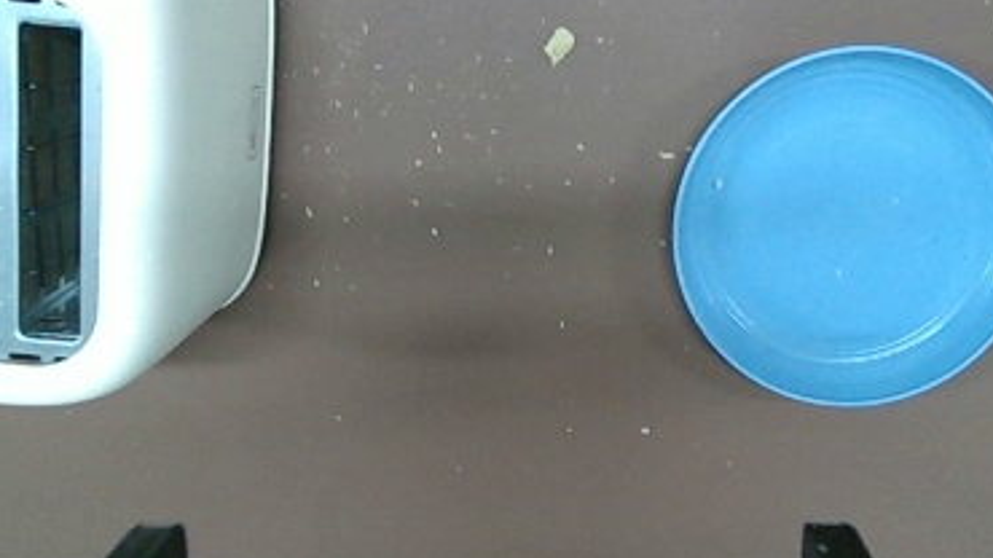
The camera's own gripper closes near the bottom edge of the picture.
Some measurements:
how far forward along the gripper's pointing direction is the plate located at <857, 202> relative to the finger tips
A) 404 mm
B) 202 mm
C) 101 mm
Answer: A
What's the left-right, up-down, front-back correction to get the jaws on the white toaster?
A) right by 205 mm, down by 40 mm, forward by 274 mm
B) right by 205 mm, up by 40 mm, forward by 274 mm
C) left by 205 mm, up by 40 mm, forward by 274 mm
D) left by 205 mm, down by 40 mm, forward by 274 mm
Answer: C
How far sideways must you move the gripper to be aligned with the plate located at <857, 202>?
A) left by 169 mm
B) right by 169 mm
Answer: B
